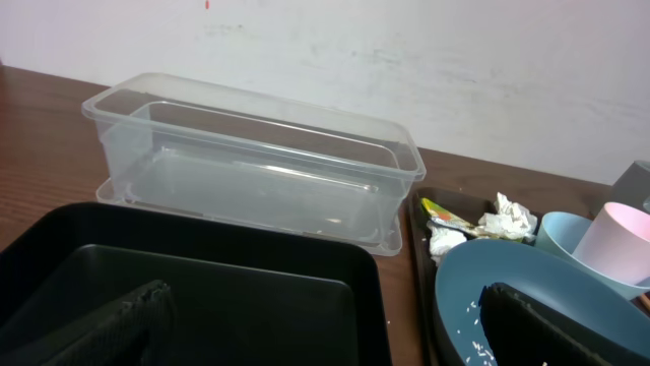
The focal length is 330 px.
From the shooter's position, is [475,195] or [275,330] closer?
[275,330]

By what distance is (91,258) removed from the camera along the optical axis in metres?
0.28

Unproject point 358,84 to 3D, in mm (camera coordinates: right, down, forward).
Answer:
(54, -173, 580)

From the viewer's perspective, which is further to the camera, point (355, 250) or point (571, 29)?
point (571, 29)

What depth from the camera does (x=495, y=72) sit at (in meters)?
0.56

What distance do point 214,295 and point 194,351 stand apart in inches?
1.91

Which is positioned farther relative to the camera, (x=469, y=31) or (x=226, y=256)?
(x=469, y=31)

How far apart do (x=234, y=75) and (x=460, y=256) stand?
18.34 inches

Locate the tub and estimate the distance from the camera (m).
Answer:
[255,164], 0.312 m

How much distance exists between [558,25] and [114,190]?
0.67 m

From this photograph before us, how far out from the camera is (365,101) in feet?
1.95

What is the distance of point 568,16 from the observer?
20.36 inches

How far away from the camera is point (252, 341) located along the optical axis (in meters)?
0.24

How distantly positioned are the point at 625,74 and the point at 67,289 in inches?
32.34

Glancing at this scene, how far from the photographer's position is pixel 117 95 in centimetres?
33.0

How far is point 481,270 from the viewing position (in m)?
0.34

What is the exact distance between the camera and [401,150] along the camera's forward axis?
0.38 meters

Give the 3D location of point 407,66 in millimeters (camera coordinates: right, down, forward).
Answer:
(137, -200, 562)
